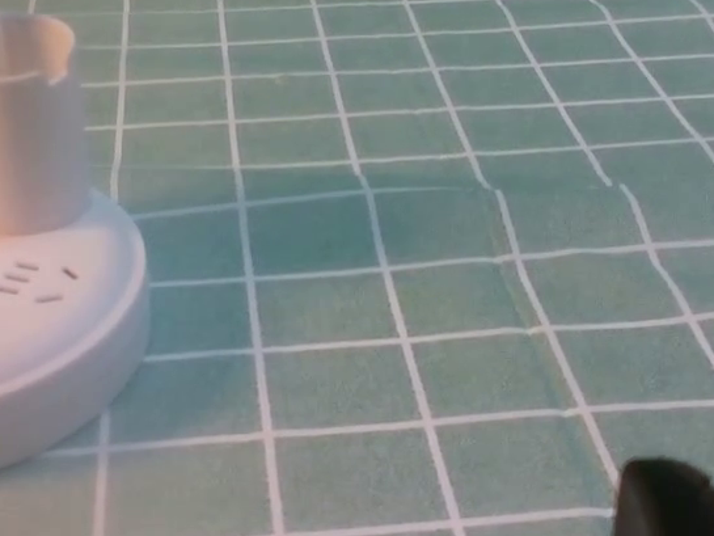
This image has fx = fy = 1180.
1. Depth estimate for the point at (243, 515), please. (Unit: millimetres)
Roughly 324mm.
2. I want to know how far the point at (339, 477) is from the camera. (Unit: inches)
Approximately 13.2in.
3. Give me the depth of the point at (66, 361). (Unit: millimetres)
It's about 336mm away.
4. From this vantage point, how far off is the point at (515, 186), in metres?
0.463m from the camera.
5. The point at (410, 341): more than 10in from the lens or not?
Yes
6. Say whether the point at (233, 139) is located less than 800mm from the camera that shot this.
Yes
